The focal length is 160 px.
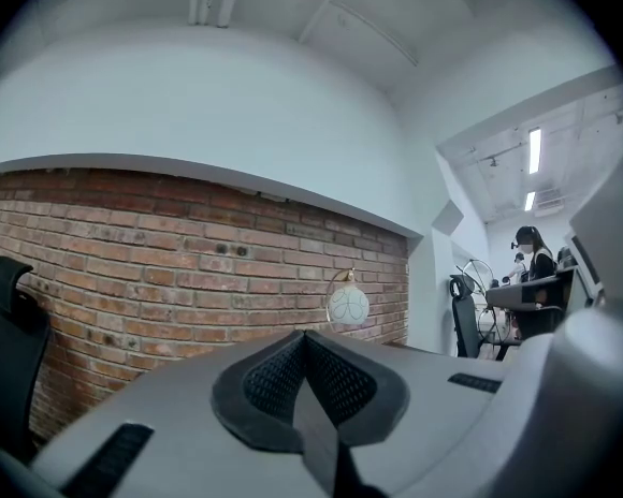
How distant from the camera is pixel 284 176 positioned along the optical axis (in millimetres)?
511

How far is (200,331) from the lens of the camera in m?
0.421

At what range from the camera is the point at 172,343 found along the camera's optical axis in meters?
0.365

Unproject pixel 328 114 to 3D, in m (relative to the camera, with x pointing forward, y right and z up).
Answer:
(0.704, 0.093, 0.697)

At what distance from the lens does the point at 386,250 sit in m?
0.929

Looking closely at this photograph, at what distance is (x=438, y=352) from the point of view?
2.632 ft

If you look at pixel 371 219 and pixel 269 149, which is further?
pixel 371 219

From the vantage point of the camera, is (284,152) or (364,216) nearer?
(284,152)

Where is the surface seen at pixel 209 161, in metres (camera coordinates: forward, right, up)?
(0.398, -0.296, 0.262)

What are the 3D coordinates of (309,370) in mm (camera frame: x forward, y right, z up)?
(92, 0, -81)

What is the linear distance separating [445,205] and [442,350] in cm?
94.8

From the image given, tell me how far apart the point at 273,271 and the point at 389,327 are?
2.487ft

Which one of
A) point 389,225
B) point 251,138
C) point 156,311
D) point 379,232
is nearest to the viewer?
point 156,311

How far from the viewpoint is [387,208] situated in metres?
0.776

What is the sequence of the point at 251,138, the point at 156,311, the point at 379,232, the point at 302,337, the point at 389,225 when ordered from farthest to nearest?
the point at 379,232
the point at 389,225
the point at 251,138
the point at 156,311
the point at 302,337

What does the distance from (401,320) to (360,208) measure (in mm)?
764

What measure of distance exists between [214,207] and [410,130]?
1584 mm

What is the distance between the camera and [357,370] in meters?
0.060

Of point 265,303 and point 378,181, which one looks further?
point 378,181

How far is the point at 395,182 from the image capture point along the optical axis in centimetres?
88.4

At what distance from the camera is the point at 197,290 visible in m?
0.442

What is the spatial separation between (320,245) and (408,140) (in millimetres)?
1237

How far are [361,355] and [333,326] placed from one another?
0.664m
